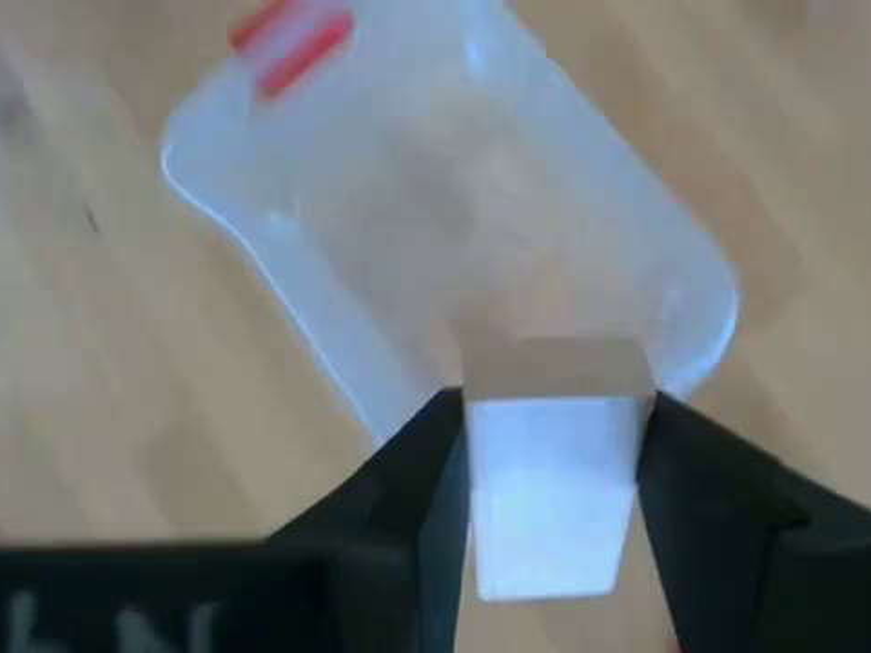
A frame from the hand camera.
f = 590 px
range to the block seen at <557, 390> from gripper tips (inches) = 0.7
